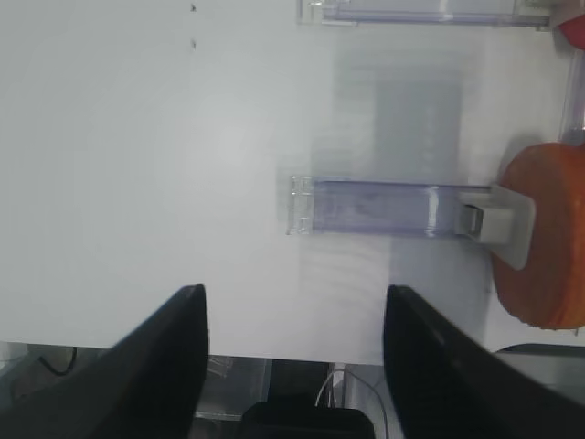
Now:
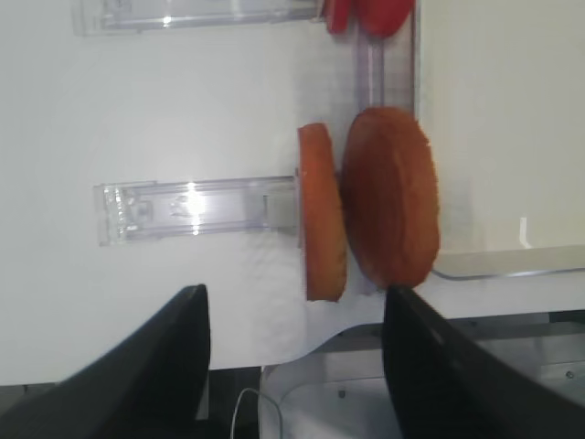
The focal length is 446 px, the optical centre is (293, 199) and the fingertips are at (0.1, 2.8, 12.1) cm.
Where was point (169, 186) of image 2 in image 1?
[361, 184]
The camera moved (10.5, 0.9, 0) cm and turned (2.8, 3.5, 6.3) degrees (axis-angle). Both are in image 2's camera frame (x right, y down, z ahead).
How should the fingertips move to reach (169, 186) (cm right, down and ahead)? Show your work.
Same point in image 1: (361, 184)
Lens distortion: small
With the camera's turn undone = (361, 184) rotated by (-2.8, -3.5, -6.3) degrees = (333, 200)
Shift in x = 333 − 169 = 164 px
Pixels from centre = 333 − 293 = 40 px
Depth = (focal length × move right − pixels from centre × move ahead) / shift = (446 × 10.5 − 40 × 0) / 164 = (4683 − 0) / 164 = 4683 / 164 = 28.6 cm
Right of the camera = (x − centre x) × depth / focal length = (169 − 293) × 28.6 / 446 = -8.0 cm
Down from the camera = (y − centre y) × depth / focal length = (186 − 199) × 28.6 / 446 = -0.8 cm
Offset = (right, down, depth) − fingertips = (-8.0, -0.8, 28.6) − (0.1, 2.8, 12.1) = (-8.1, -3.6, 16.5) cm
Between the fingers? no
